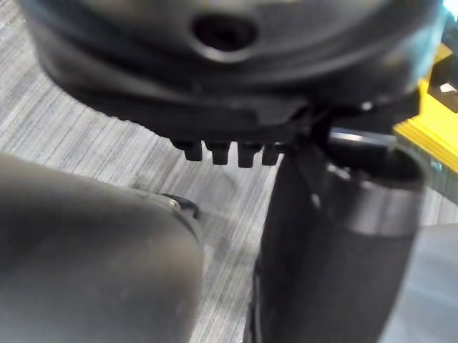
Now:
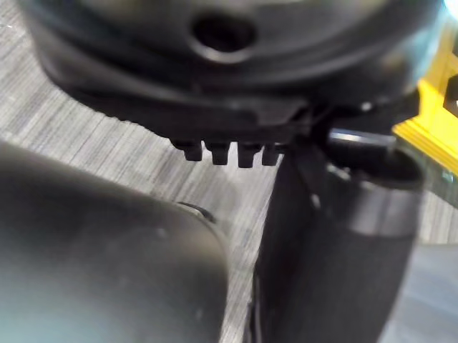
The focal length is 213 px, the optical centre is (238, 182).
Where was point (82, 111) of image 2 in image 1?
[63, 104]
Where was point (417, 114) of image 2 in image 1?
on the gripper
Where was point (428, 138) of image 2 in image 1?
[413, 126]
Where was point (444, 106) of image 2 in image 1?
[429, 92]
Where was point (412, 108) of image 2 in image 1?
on the gripper
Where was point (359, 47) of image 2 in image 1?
on the gripper
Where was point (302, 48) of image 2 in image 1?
on the gripper
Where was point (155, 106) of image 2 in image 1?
on the gripper
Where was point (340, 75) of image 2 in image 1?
on the gripper
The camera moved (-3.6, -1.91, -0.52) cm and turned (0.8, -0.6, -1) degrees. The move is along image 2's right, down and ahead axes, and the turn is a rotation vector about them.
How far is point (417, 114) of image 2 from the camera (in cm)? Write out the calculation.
Match in image 1: it moves with the camera, so can't triangulate
Depth by eye ~ 6.0 cm
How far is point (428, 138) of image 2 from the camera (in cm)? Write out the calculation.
Match in image 1: (413, 126)
Lens distortion: small
Corrected for the turn = (413, 126) rotated by (-0.8, 0.6, 1) degrees = (417, 132)
Shift in x = 417 - 428 = -11 px
Pixels from centre = 417 - 238 = 179 px
Depth = (focal length * move right - pixels from centre * move ahead) / shift = (213 * (-3.6) - 179 * (-0.52)) / (-11) = (-766.8 - (-93.08)) / (-11) = -673.72 / (-11) = 61.2 cm
